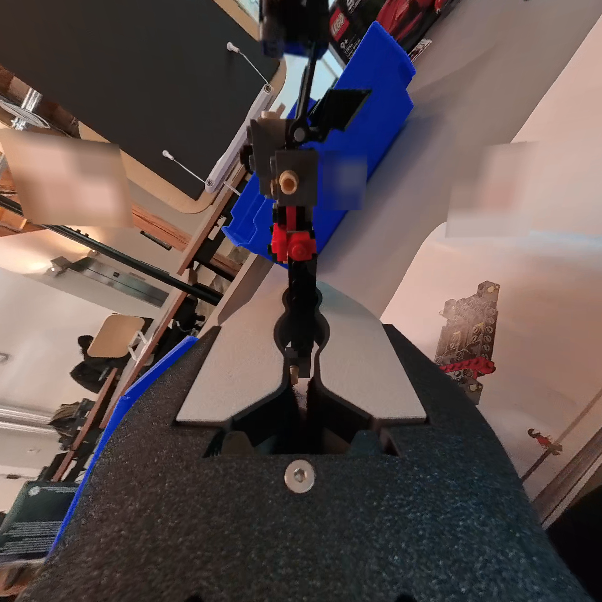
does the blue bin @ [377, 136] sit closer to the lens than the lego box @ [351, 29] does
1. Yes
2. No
1
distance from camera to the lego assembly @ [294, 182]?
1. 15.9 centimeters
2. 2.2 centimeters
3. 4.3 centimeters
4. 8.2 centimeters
4
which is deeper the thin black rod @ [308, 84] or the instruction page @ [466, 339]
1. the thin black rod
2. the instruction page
2
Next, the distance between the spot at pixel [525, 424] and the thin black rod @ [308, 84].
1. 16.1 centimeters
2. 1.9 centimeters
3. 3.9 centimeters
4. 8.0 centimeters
1
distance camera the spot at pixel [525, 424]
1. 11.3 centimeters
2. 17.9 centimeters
1
